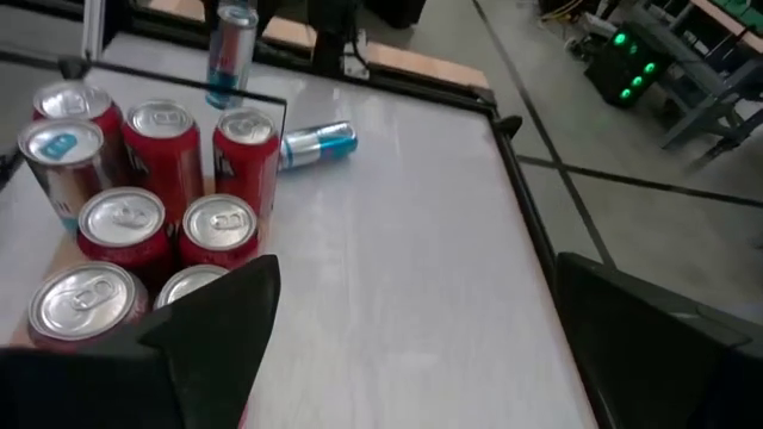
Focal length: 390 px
Tell me the sideways distance I'd have to cover to line up with the red can near [244, 138].
left by 13.7 cm

Advance the TCP 20 cm along its approach direction: would it remain short of the red can near [244, 138]?
yes

